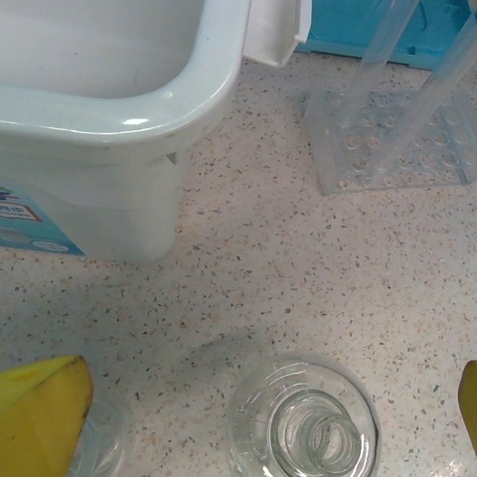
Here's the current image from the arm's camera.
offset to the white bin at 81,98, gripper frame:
left 4.5 centimetres, up 6.1 centimetres, forward 2.6 centimetres
